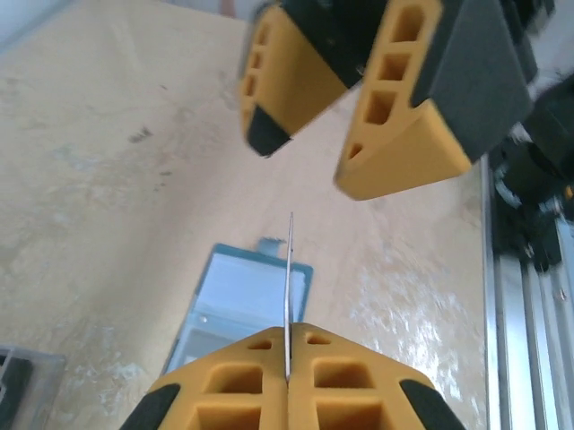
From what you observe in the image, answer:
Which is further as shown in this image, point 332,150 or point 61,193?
point 332,150

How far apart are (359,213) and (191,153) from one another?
8.58 inches

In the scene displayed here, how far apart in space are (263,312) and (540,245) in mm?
315

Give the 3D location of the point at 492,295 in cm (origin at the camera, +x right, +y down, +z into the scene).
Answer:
(21.7, 8.6, 35.9)

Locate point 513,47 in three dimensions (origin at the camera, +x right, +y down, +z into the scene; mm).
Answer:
(66, -48, 99)

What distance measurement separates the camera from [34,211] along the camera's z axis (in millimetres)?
373

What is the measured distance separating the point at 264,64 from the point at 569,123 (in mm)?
320

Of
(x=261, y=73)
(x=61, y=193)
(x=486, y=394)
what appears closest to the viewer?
(x=261, y=73)

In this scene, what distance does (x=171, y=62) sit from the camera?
537 mm

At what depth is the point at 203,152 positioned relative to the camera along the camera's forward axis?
439 millimetres

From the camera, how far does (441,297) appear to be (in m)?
0.354

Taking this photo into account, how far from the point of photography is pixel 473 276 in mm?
370

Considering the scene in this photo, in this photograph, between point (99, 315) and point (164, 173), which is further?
point (164, 173)

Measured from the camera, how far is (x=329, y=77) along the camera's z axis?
0.180 metres

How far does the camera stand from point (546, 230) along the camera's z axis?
39.4 centimetres

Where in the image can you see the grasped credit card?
(288, 269)

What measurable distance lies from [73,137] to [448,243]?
0.471 meters

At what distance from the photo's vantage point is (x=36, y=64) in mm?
510
